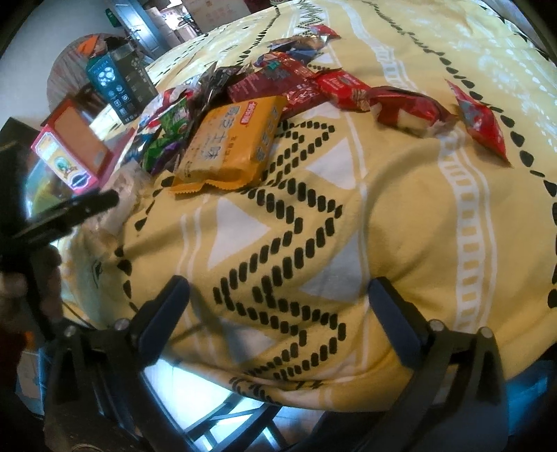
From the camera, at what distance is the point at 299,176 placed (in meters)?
0.125

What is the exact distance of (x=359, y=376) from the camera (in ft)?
0.293

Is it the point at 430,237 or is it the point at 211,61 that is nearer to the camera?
the point at 430,237

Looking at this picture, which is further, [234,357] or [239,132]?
[239,132]

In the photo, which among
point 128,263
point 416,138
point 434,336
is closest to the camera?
point 434,336

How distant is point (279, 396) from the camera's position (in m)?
0.100

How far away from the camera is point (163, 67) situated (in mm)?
612

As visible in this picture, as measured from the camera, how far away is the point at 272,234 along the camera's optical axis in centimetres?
11.2

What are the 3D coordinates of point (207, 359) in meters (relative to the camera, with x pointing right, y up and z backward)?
(-0.047, -0.098, -0.122)

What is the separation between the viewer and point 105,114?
63.3 cm

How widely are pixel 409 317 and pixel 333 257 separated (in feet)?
0.147

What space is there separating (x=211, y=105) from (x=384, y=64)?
0.194m

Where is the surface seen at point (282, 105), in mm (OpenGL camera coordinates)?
(6, 95, -158)

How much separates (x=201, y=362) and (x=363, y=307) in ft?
0.409

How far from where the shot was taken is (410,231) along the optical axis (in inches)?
3.49

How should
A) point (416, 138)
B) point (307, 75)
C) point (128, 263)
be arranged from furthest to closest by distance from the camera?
point (307, 75)
point (128, 263)
point (416, 138)

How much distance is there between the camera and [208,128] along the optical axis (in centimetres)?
16.1

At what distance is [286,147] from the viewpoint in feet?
0.483

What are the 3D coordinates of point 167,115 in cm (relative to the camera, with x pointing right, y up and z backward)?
(-14.6, 14.3, -23.8)

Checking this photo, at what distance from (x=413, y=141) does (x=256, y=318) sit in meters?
0.142

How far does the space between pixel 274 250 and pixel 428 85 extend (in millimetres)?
214

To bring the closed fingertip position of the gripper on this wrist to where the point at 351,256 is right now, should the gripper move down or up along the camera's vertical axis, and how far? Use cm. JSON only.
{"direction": "up", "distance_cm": 2.0}

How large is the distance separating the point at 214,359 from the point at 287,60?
289 millimetres

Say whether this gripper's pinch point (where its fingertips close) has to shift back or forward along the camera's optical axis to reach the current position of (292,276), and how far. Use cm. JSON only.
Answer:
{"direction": "back", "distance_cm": 3.0}

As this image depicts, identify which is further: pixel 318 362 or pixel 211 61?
pixel 211 61

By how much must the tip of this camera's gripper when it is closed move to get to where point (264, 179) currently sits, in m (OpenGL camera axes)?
(-0.008, 0.064, -0.012)

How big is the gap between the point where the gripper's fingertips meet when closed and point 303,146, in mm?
91
